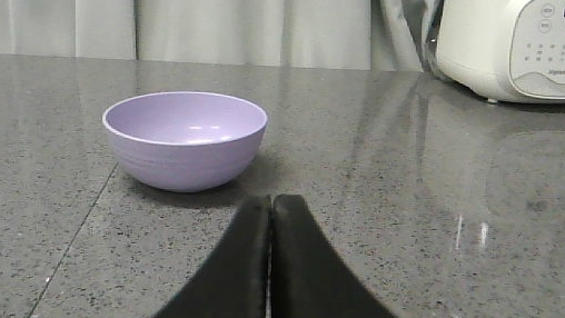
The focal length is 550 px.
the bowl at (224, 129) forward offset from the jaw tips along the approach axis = 363 millimeters
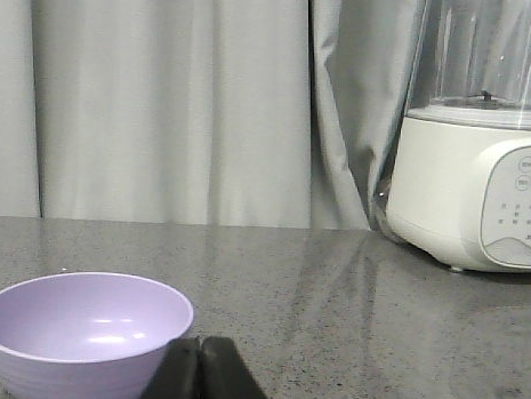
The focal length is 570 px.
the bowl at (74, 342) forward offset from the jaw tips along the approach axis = 248 millimeters
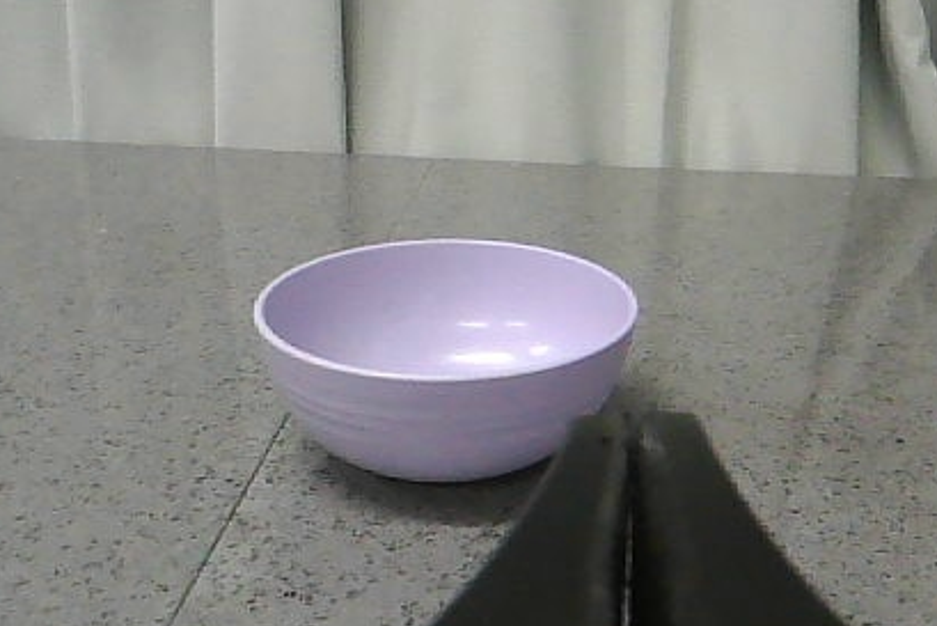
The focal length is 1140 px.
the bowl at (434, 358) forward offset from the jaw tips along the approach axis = 301 millimeters
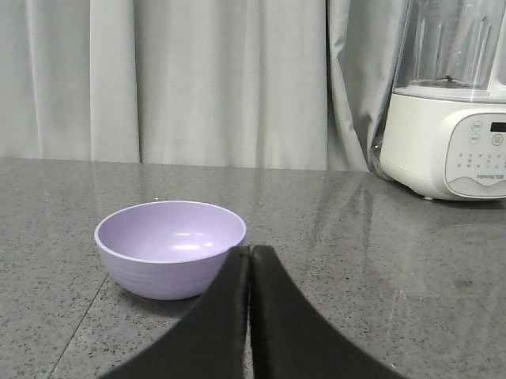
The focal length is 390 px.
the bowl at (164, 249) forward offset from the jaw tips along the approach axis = 247 millimeters
